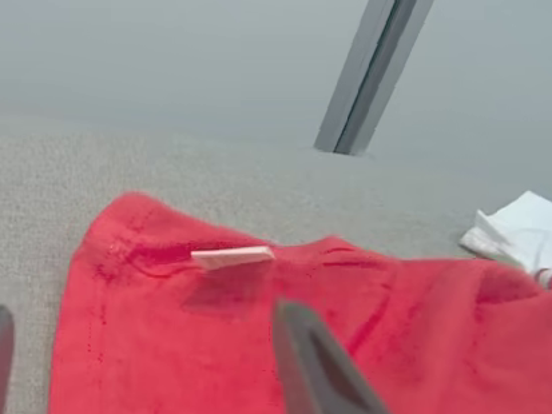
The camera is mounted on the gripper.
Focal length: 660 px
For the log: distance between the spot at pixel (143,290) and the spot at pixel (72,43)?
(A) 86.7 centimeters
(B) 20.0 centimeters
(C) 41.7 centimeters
(C)
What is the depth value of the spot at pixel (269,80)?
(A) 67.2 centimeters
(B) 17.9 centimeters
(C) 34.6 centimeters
(A)
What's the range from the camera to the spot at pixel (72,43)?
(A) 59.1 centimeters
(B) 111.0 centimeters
(A)
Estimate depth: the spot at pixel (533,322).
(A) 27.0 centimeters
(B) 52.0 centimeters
(A)
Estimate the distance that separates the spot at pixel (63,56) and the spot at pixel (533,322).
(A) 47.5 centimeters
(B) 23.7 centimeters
(A)
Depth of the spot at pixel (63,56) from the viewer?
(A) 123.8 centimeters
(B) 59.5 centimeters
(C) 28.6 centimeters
(B)
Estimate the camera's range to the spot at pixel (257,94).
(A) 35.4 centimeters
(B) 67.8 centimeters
(B)
